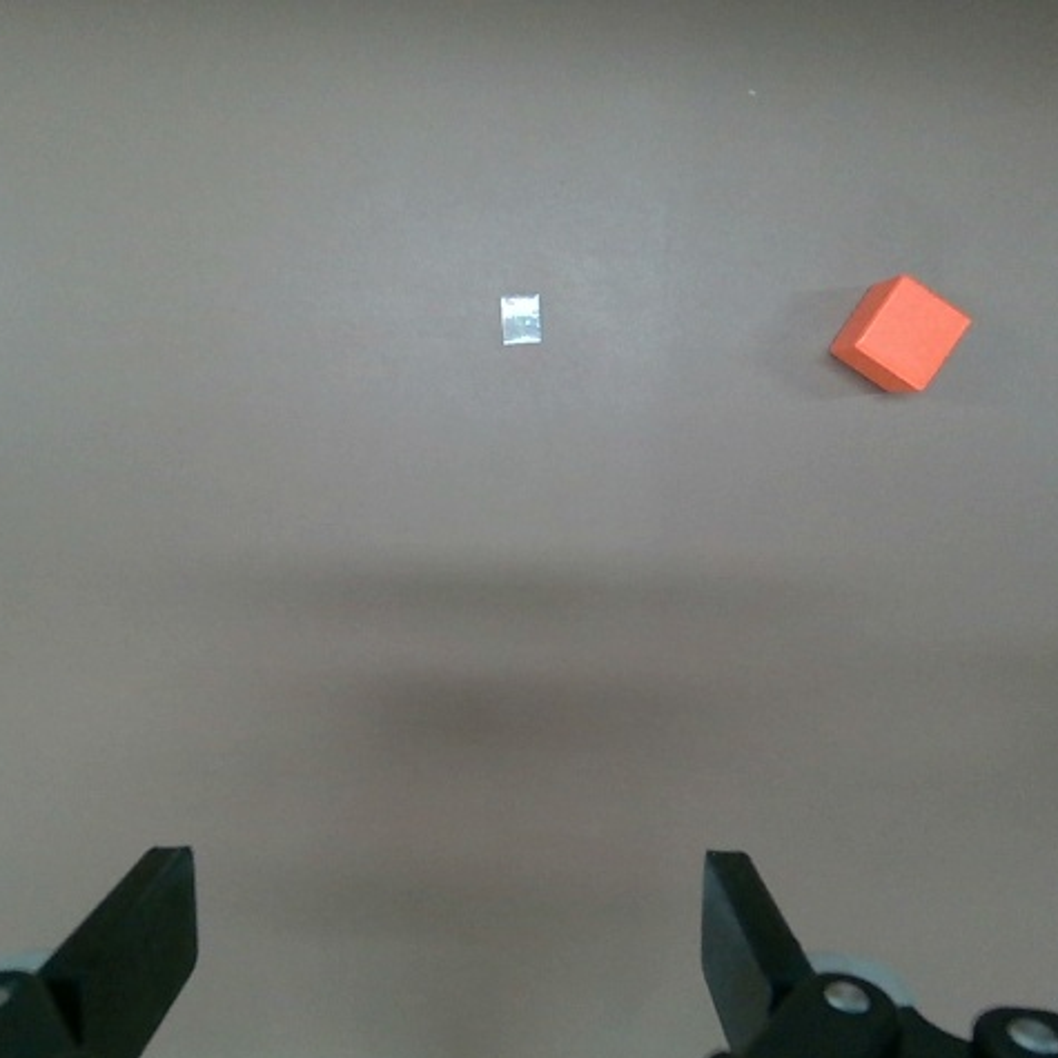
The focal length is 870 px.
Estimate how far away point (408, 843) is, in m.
0.61
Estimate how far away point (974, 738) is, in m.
0.58
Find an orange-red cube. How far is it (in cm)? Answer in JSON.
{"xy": [903, 328], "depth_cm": 49.5}
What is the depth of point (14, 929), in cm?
63.4
